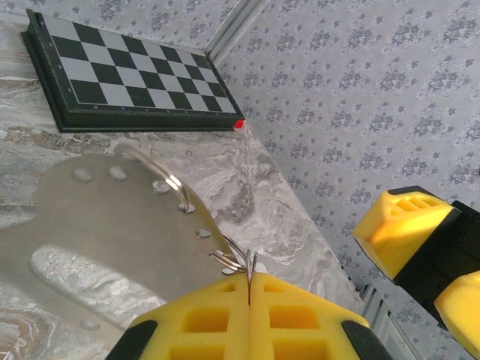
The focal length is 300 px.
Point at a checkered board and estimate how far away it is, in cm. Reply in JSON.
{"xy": [109, 82], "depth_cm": 43.3}
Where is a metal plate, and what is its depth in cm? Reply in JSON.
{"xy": [102, 211], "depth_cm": 36.9}
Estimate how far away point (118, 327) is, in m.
0.314
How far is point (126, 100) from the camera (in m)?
0.437
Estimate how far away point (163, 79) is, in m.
0.522
